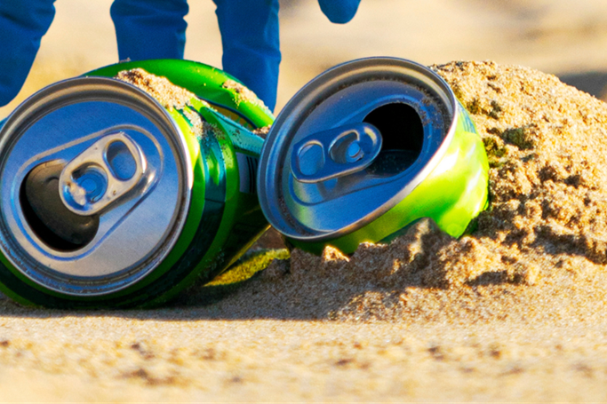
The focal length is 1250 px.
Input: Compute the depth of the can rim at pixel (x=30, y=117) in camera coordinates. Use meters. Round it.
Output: 0.31
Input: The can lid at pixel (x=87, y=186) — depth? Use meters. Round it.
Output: 0.31
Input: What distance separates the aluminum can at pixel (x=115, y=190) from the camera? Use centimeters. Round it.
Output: 30
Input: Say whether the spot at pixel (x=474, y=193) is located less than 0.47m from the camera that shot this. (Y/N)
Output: Y
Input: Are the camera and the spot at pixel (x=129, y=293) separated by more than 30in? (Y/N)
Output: N
